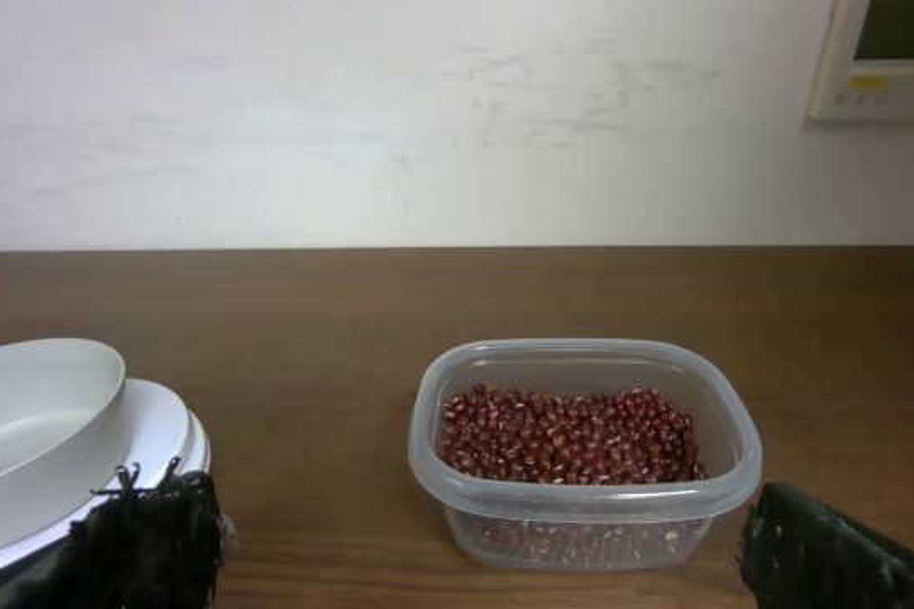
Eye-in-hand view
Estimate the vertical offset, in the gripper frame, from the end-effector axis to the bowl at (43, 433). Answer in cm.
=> down 12.1
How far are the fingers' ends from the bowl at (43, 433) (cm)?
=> 32.7
